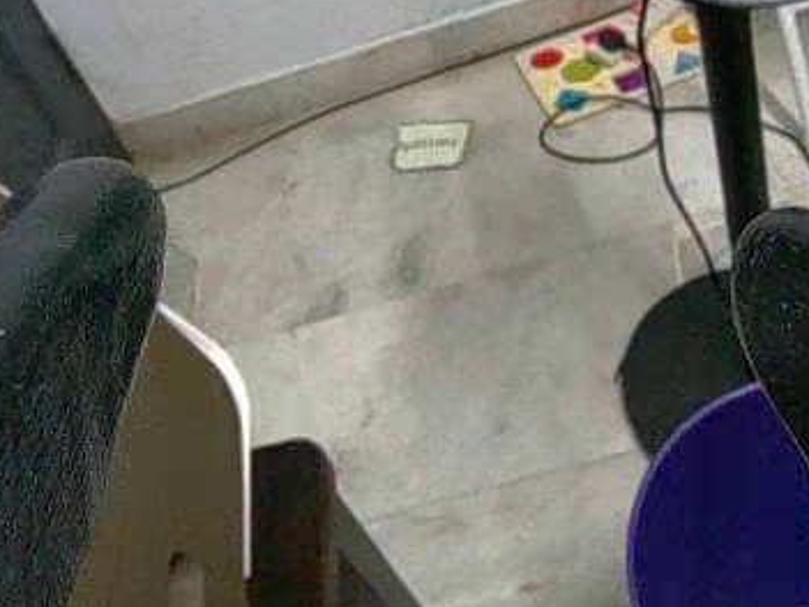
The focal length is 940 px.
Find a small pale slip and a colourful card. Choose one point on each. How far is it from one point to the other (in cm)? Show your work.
Small pale slip: pixel (429, 146), depth ≈ 136.4 cm
Colourful card: pixel (602, 61), depth ≈ 138.8 cm
Difference in the image plane ≈ 28.6 cm
Depth difference = 138.8 - 136.4 = 2.4 cm
Straight-line distance = √(difference in the image plane² + depth difference²) = √(28.6² + 2.4²) = 28.7 cm
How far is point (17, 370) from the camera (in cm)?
6.4
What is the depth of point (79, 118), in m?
1.40
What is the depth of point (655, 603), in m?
0.60
